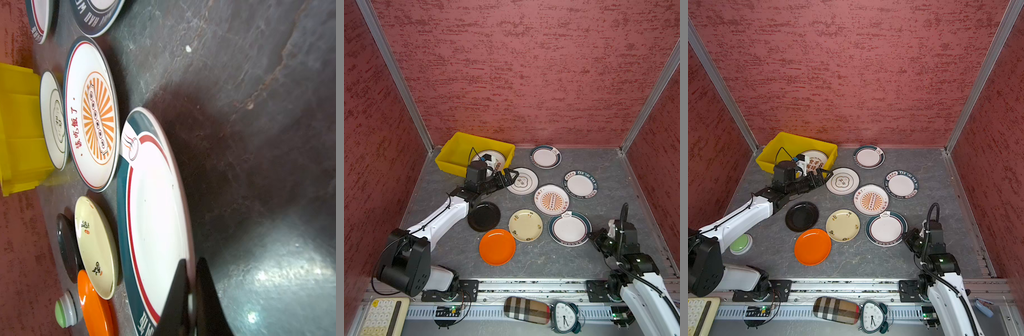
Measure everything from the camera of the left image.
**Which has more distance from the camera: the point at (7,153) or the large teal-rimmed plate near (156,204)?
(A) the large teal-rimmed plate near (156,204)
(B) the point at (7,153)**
(B) the point at (7,153)

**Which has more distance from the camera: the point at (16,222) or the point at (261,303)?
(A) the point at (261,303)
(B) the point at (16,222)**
(B) the point at (16,222)

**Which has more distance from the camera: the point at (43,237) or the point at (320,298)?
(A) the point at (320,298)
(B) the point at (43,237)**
(B) the point at (43,237)

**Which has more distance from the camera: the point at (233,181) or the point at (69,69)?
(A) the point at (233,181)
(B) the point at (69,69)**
(B) the point at (69,69)

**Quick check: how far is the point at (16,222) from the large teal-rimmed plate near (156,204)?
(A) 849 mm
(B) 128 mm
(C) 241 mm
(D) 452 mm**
(A) 849 mm

